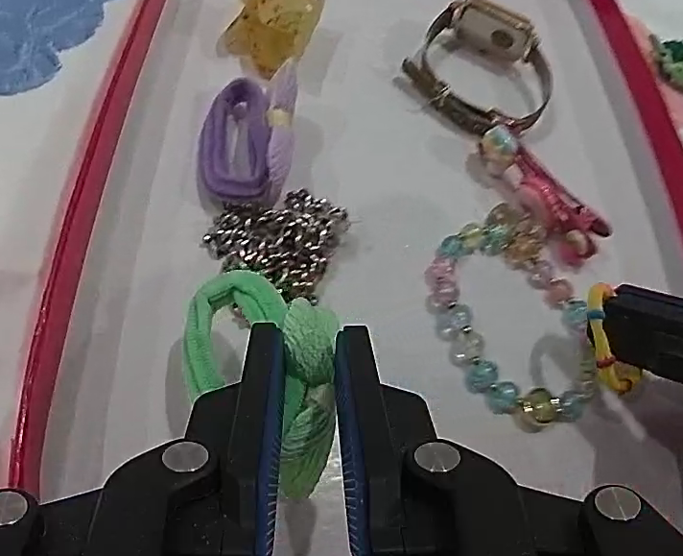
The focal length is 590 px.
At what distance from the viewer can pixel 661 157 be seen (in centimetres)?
22.1

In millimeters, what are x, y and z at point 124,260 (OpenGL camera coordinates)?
(-62, 4, -161)

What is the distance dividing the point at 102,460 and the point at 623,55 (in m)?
0.27

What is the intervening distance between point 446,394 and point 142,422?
3.37 inches

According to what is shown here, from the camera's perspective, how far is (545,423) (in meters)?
0.17

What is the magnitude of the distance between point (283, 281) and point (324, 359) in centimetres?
4.7

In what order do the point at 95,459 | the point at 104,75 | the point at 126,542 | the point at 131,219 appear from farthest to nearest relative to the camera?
the point at 104,75
the point at 131,219
the point at 95,459
the point at 126,542

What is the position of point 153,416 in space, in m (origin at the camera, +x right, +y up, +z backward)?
(-0.048, -0.037, -0.145)

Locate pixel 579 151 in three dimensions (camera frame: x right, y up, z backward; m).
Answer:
(0.102, 0.051, -0.234)

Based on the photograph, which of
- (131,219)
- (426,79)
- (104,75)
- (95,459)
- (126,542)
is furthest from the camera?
(426,79)

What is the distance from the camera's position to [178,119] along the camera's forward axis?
189 mm

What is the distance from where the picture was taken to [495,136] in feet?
0.67

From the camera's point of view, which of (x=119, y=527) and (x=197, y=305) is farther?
(x=197, y=305)

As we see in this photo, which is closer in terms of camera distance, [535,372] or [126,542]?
[126,542]

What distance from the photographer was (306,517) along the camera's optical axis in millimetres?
146

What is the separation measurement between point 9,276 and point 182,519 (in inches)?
4.31

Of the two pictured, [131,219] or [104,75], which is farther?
[104,75]

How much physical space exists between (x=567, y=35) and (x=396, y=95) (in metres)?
0.12

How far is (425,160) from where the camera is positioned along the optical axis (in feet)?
0.69

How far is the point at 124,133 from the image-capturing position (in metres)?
0.18

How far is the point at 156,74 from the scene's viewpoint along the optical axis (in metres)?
0.19

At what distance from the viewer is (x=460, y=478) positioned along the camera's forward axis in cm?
8.0

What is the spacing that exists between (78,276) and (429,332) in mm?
103
